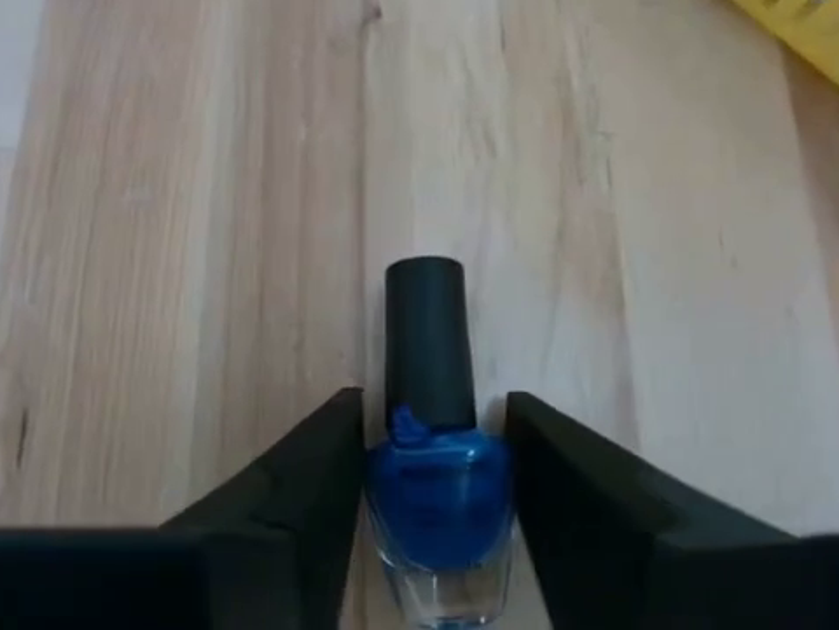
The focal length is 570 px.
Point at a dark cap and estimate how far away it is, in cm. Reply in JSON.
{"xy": [429, 373], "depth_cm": 9.8}
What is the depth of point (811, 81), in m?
0.13
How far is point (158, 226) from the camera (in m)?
0.12
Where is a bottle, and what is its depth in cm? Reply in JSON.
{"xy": [437, 482], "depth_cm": 9.0}
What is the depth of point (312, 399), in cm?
11.1
